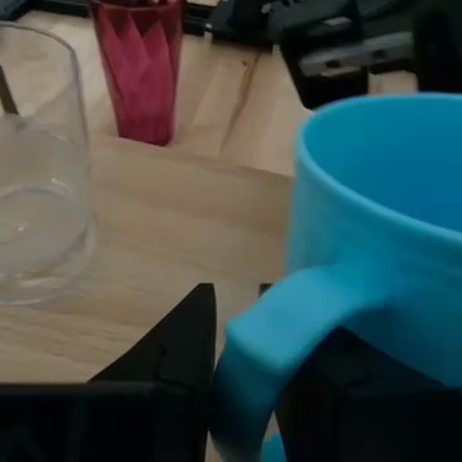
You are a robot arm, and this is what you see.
lateral correction for the red cup:
Left
the blue mug target offset from the fingertips:
1.2 inches right, 1.2 inches up, 1.3 inches back
Cam view up-or-down from the gripper axis for the red cup:
Up
depth reading for the red cup:
14.1 inches
